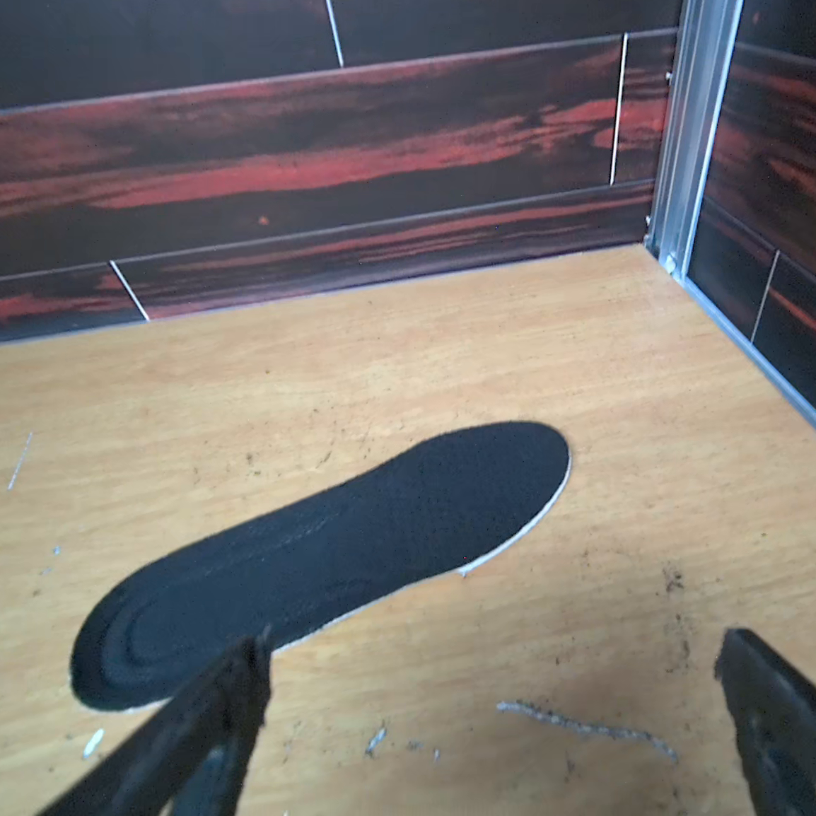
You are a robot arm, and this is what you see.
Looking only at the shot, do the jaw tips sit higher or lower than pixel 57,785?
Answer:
Higher.
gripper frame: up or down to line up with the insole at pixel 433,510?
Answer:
Down.
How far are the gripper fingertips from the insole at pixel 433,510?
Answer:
14.0 cm.
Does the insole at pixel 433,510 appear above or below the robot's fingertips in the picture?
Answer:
Above.
